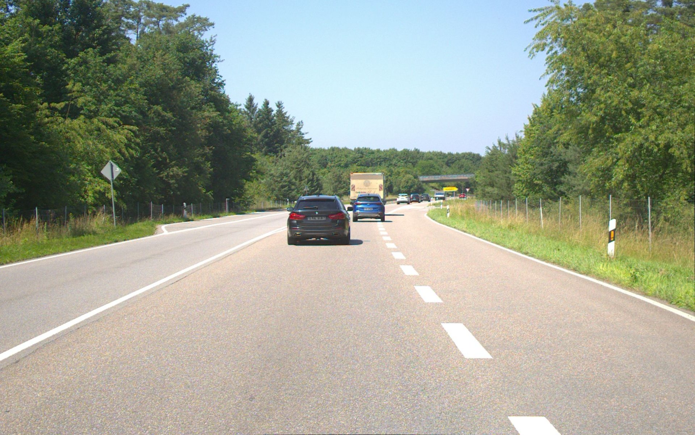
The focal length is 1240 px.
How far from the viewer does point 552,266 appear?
25.5m

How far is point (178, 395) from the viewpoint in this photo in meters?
9.23

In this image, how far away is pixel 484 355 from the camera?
37.9 ft

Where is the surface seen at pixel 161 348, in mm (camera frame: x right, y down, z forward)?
(-1763, 1293, 11921)

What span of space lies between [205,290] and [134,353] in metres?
7.25

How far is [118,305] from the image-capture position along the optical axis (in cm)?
1647

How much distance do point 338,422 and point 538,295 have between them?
10680mm

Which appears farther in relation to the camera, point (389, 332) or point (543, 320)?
point (543, 320)

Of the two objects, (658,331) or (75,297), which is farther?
(75,297)

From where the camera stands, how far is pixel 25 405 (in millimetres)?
8814

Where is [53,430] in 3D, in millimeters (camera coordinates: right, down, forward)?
(-1860, 1375, 7895)

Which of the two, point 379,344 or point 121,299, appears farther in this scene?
point 121,299

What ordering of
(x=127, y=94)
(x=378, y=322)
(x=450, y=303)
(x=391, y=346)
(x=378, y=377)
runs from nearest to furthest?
(x=378, y=377) → (x=391, y=346) → (x=378, y=322) → (x=450, y=303) → (x=127, y=94)

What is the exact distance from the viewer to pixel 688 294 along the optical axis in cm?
1698

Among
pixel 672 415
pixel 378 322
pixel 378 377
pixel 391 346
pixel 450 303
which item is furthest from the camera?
pixel 450 303

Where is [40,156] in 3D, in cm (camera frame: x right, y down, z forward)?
(-1278, -236, 5201)

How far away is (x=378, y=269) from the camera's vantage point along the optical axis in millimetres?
24520

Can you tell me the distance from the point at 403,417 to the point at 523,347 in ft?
13.2

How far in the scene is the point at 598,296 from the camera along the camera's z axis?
1822cm

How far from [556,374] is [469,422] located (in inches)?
97.2

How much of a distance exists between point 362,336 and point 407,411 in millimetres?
4274

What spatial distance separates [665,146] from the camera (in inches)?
1502

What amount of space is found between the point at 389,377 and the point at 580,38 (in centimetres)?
3483
